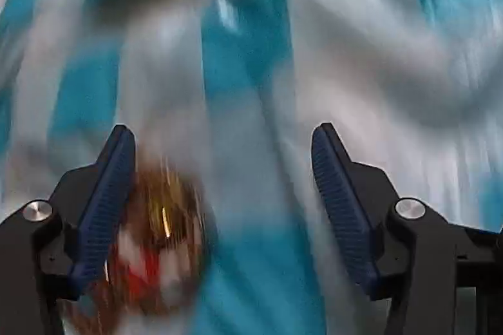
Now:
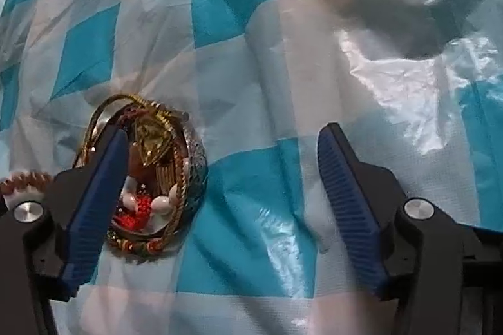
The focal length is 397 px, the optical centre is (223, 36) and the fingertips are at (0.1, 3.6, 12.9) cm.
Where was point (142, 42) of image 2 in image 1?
[149, 92]
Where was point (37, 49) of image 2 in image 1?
[31, 79]
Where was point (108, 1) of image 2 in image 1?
[110, 38]
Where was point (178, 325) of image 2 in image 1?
out of view
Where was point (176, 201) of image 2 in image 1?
[187, 267]
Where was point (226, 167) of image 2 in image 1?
[238, 238]
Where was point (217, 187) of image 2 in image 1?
[229, 257]
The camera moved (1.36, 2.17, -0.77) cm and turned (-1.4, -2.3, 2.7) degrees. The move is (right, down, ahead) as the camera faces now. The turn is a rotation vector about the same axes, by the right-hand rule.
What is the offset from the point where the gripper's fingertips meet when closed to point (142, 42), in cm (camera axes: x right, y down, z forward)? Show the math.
Same point in image 1: (149, 92)
Lens distortion: small
Without the rotation = (149, 92) rotated by (1.4, 2.3, -2.7) degrees = (168, 85)
Shift in y = 85 - 42 = 43 px
Pixels from centre = 85 - 36 = 49 px
Depth = (focal length × move down - pixels from centre × move ahead) / shift = (397 × 2.17 - 49 × (-0.77)) / 43 = (861.49 - (-37.73)) / 43 = 899.22 / 43 = 20.9 cm
Right of the camera = (x - centre x) × depth / focal length = (142 - 223) × 20.9 / 397 = -4.3 cm
Down from the camera = (y - centre y) × depth / focal length = (42 - 36) × 20.9 / 397 = 0.3 cm
From the fingertips = (right, down, depth) - fingertips = (-4.3, 0.3, 20.9) - (0.1, 3.6, 12.9) = (-4.4, -3.3, 8.0) cm
Is that point where the fingertips would close? no
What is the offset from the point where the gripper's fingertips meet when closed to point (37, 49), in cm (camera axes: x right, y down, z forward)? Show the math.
Same point in image 1: (31, 79)
Lens distortion: too large to triangulate
Depth ≈ 27.7 cm
Right of the camera ≈ -14.1 cm
Down from the camera ≈ 1.0 cm
From the fingertips = (right, down, depth) - fingertips = (-14.1, 1.0, 27.7) - (0.1, 3.6, 12.9) = (-14.2, -2.6, 14.8) cm
Is that point where the fingertips would close? no
